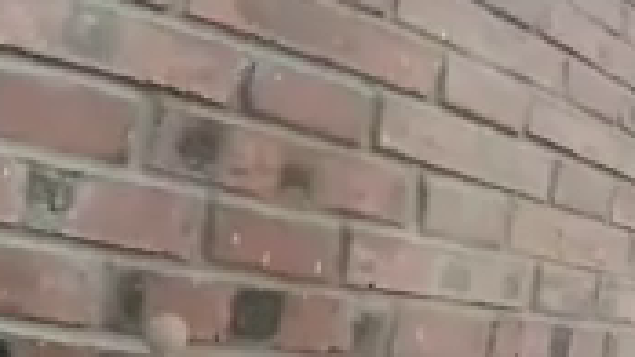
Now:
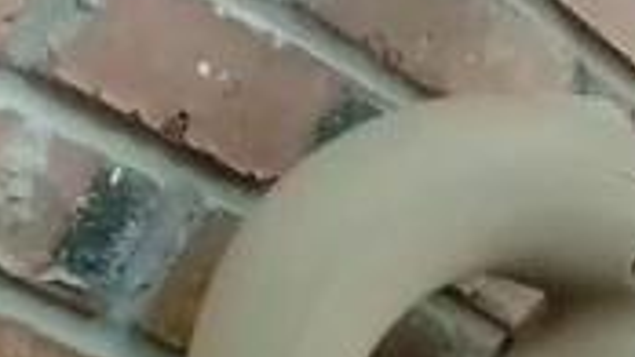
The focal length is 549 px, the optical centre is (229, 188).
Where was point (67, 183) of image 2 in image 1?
out of view
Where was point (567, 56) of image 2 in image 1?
[94, 265]
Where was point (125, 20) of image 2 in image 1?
out of view
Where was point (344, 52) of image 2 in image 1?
out of view
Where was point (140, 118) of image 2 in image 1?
out of view
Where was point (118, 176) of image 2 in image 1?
out of view
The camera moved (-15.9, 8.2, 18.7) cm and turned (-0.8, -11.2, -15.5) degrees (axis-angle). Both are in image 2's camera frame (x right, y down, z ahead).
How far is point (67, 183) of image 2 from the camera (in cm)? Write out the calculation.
Match in image 1: out of view, so can't triangulate
Depth ~ 16.4 cm
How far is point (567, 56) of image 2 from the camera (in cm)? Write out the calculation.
Match in image 1: (94, 265)
Lens distortion: too large to triangulate
Depth ~ 19.0 cm
